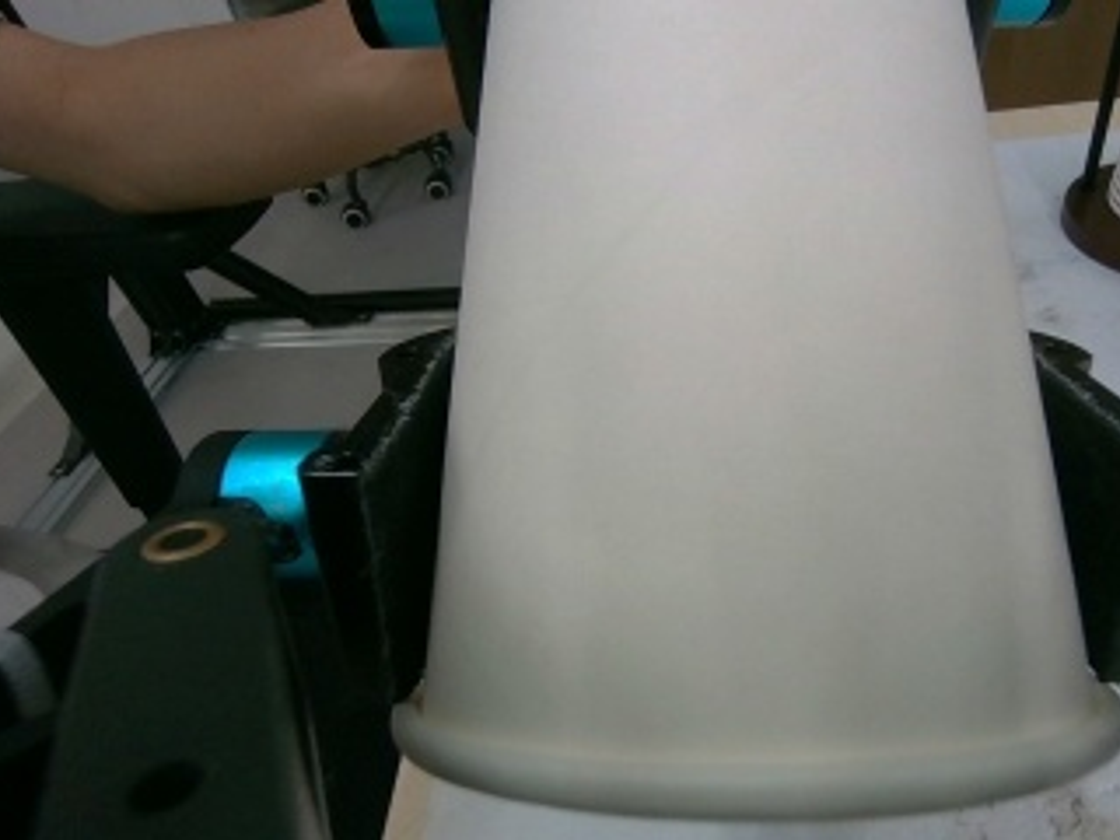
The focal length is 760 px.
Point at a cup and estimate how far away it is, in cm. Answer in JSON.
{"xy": [736, 404], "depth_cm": 7.1}
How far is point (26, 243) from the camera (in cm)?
41.6
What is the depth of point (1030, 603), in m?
0.072
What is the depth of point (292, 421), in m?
1.354
